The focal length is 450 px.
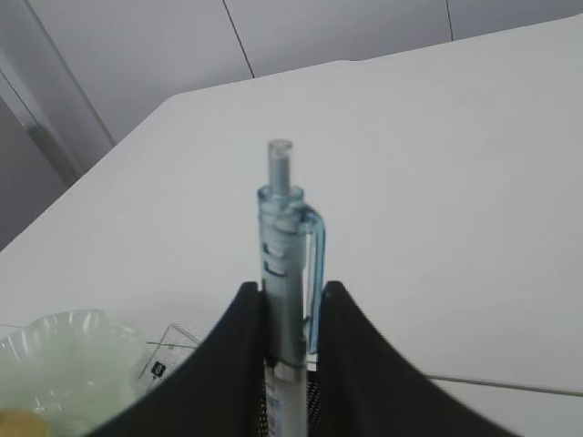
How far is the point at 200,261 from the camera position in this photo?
474 mm

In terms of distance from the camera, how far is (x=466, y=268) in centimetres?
35.1

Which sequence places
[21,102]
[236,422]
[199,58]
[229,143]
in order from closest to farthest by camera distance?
[236,422] → [229,143] → [199,58] → [21,102]

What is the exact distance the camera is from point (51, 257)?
595 millimetres

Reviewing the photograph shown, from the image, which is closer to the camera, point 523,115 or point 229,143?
point 523,115

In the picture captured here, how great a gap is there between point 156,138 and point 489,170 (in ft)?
1.94

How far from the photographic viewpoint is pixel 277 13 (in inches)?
34.12

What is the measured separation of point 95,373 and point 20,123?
1.05 m

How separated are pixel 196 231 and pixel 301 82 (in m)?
0.39

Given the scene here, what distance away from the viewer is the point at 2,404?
370mm

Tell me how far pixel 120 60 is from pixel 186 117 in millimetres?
314

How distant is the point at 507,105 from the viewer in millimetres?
513

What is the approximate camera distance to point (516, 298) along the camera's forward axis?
317 mm

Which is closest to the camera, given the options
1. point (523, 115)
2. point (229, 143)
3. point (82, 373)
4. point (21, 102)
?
point (82, 373)

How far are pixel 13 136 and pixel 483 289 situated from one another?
1.21m

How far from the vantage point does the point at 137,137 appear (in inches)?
34.02

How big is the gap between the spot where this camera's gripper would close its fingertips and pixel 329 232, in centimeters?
32.2

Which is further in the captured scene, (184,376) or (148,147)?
(148,147)

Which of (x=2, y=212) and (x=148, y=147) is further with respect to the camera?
(x=2, y=212)

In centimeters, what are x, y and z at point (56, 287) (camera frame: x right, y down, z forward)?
(-27.9, 10.1, 53.2)

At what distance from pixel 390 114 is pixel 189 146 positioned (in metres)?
0.33

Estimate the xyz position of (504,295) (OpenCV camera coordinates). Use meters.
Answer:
(0.150, 0.067, 0.322)

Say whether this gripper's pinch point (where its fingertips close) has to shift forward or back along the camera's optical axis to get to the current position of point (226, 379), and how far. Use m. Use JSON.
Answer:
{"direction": "back", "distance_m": 0.047}

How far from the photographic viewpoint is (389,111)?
1.956ft

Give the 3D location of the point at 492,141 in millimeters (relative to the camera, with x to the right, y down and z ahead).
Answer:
(207, -63, 469)

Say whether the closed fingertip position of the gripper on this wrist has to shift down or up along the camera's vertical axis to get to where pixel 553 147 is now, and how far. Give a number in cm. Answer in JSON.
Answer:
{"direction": "up", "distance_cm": 7.8}

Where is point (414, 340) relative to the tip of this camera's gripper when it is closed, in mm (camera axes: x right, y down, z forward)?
(86, 72, 195)
